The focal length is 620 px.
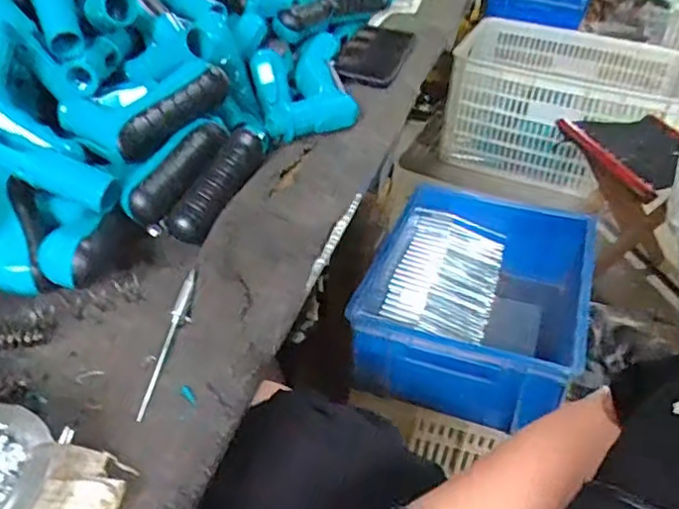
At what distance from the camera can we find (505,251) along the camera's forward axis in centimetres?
98.7

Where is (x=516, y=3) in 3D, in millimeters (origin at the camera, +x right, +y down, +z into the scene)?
(568, -805, 1992)

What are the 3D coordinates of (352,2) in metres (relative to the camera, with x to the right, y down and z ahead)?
(0.016, -0.320, 0.789)

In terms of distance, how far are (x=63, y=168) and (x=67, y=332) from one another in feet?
0.407

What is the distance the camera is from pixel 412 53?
839mm

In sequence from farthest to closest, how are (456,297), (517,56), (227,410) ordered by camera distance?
(517,56) > (456,297) > (227,410)

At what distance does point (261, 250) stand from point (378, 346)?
0.300 meters

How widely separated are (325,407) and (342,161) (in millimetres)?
213

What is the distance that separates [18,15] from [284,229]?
277mm

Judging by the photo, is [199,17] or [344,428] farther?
[199,17]

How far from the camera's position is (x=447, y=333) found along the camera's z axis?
2.762 feet

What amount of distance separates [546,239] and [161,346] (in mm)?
698

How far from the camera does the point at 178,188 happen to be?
474mm

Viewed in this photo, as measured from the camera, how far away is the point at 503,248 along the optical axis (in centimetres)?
95.7

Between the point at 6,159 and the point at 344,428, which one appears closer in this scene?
the point at 6,159

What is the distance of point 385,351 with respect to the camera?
0.723 metres

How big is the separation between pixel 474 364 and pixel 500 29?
5.116ft

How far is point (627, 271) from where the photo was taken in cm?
151.1

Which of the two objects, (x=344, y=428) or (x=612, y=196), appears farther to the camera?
(x=612, y=196)

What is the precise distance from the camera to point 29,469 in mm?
306

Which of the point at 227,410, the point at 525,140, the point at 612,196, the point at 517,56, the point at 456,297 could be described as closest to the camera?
the point at 227,410

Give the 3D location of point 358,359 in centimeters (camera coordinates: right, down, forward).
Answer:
(2.3, 12.8, 75.5)

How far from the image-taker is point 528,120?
1.737 meters
